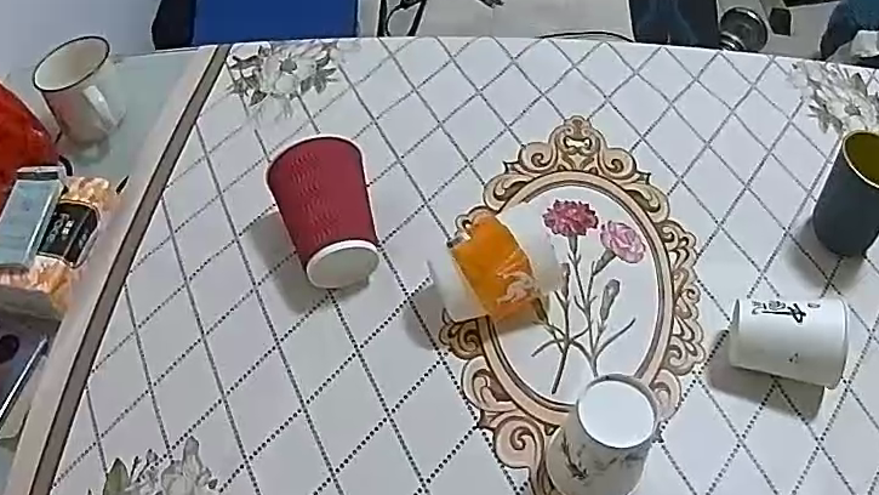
[request] If this photo were rotated 180 degrees, which side of the red paper cup seen at x=319, y=188 would the dark blue-grey cup seen at x=872, y=172 be on: left or right?
[reply] Left.
[request] If someone said the white floral cup seen at x=595, y=456 is to the right of the dark blue-grey cup seen at x=872, y=172 in this photo, would they be wrong?
[reply] Yes.
[request] Is the white floral cup seen at x=595, y=456's center x pixel coordinate greater than the red paper cup seen at x=319, y=188's?
[reply] Yes.
[request] Would a line sliding down from the top of the photo reach the dark blue-grey cup seen at x=872, y=172 before the white floral cup seen at x=595, y=456?
[reply] Yes.
